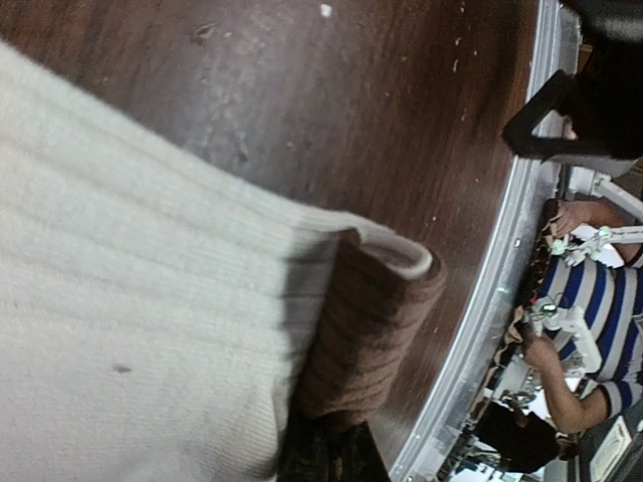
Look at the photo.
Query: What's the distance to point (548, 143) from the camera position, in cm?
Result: Maybe 12.9 centimeters.
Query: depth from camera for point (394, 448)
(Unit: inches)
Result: Approximately 8.6 inches.
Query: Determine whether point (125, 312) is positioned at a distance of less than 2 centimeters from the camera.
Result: no
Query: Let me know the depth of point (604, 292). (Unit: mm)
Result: I'd estimate 732 millimeters.
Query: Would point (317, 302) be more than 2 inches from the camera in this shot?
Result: yes
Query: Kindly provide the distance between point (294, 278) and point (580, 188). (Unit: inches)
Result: Close to 40.7 inches.
